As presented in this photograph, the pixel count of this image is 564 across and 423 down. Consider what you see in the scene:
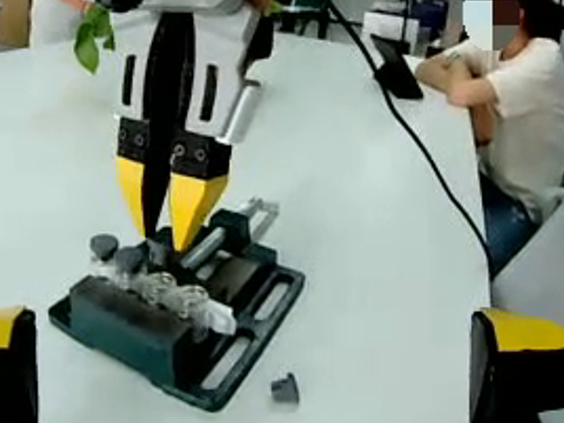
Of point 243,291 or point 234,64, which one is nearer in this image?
point 234,64

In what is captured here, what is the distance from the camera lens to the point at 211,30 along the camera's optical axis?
7.61 inches

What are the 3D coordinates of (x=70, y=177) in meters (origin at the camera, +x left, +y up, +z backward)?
(0.243, 0.033, -0.471)

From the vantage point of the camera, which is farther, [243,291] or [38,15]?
[38,15]

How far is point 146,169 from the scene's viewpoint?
22.9 cm

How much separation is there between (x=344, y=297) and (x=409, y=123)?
56.6 centimetres

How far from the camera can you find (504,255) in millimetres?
1011

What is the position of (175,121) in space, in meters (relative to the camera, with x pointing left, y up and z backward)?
(0.057, 0.048, -0.231)

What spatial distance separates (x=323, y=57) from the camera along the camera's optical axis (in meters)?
1.409

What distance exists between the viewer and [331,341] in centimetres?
31.1

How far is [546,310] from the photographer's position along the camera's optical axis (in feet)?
1.006

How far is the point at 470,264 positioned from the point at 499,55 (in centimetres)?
88.6

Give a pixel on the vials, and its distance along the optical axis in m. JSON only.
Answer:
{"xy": [158, 280], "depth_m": 0.264}

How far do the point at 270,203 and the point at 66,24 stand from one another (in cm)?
126.4

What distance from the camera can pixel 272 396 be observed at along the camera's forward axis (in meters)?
0.261

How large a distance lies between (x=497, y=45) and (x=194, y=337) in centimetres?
114.3

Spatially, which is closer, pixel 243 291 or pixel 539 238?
pixel 243 291

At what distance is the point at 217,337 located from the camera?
0.277 meters
